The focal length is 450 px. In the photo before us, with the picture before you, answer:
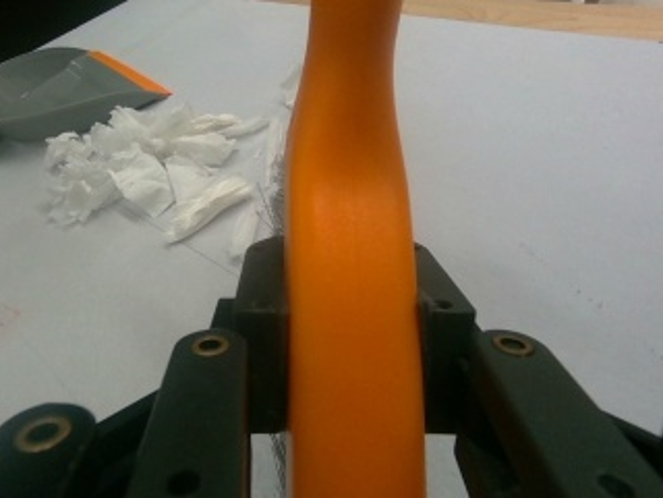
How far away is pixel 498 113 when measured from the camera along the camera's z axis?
0.962ft

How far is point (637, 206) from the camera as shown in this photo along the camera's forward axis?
0.226 meters

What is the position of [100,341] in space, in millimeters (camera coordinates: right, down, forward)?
(-113, 45, 211)

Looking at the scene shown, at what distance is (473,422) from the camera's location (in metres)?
0.074

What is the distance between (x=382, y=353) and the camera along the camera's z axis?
74mm

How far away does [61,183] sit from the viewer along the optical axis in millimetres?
296

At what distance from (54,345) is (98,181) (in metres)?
0.109

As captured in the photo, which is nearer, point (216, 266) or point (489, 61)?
point (216, 266)

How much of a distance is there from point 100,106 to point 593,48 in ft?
1.221

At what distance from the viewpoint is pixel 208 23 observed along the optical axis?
46.9 cm

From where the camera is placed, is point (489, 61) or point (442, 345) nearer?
point (442, 345)

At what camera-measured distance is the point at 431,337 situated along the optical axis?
7.7cm

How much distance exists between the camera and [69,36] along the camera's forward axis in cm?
51.2

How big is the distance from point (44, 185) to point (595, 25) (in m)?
0.437

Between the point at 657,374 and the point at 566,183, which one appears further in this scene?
the point at 566,183

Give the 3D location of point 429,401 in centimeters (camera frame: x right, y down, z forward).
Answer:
(1.7, 2.6, 7.9)

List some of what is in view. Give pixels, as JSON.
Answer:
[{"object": "brush handle", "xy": [353, 208]}]

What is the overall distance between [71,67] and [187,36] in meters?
0.121
